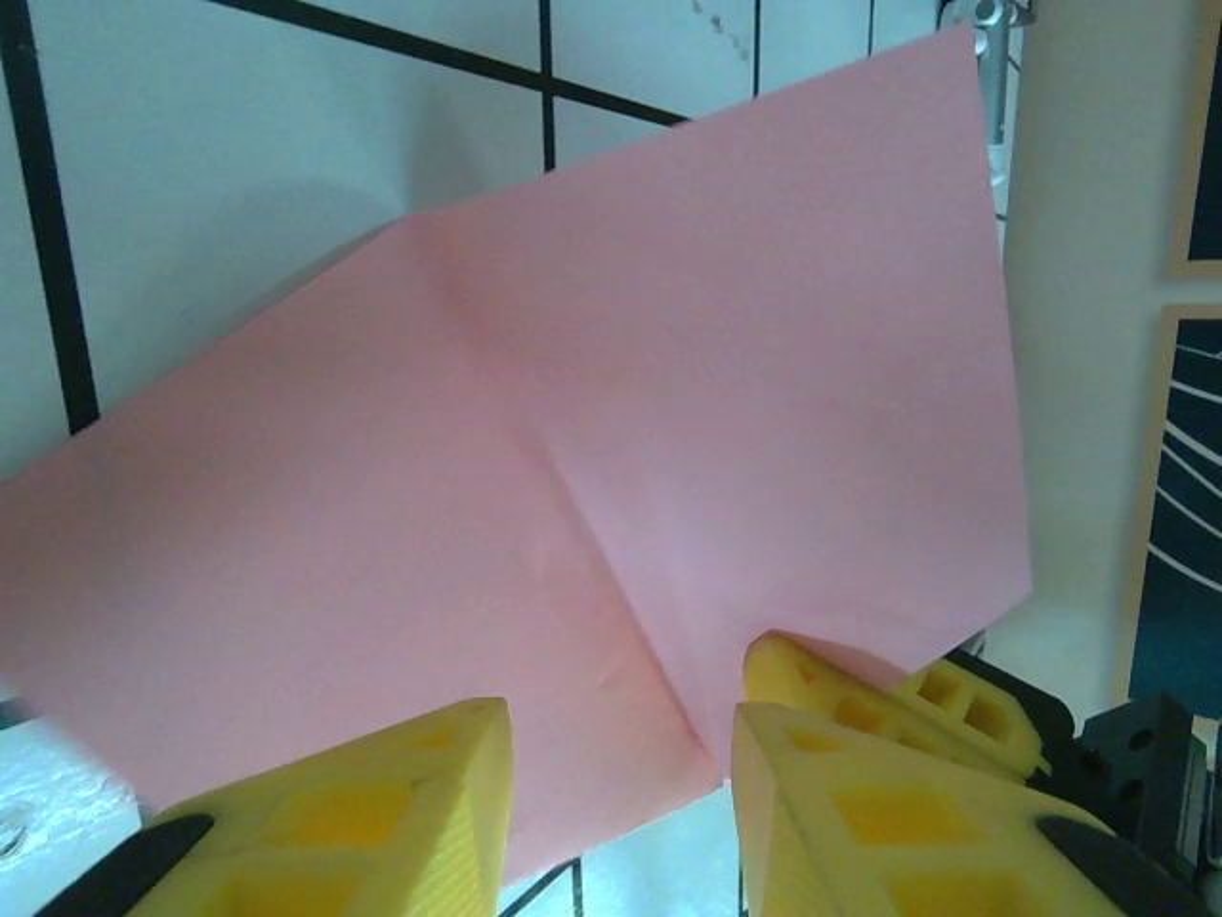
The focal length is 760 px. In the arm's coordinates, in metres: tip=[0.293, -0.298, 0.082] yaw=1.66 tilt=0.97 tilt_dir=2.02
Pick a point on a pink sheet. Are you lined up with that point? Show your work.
Pink sheet: at (447, 453)
Going straight down, the gripper lands at: (297, 614)
Offset right in the picture ≈ 0.035 m
Offset up in the picture ≈ 0.025 m
Picture right, in the arm's axes = (cos(yaw), sin(yaw)) = (cos(1.66), sin(1.66)) = (-0.089, 0.996)
Picture up, in the arm's axes = (-sin(yaw), cos(yaw)) = (-0.996, -0.089)
Move = offset right × picture right + offset up × picture up = 0.035 × (-0.089, 0.996) + 0.025 × (-0.996, -0.089) = (-0.028, 0.033) m
Goal = tip + move = (0.293, -0.298) + (-0.028, 0.033) = (0.265, -0.265) m
Length of the move = √((-0.028)² + 0.033²) = 0.043 m
Lined up (within 0.02 m)? 0.043 ≥ 0.02, so no
